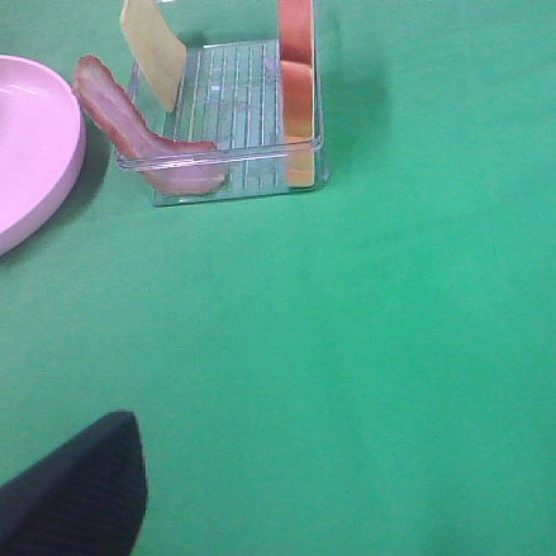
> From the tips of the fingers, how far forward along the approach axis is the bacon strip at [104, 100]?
30.4 cm in the pointing direction.
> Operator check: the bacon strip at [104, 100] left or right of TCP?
From what I can see, left.
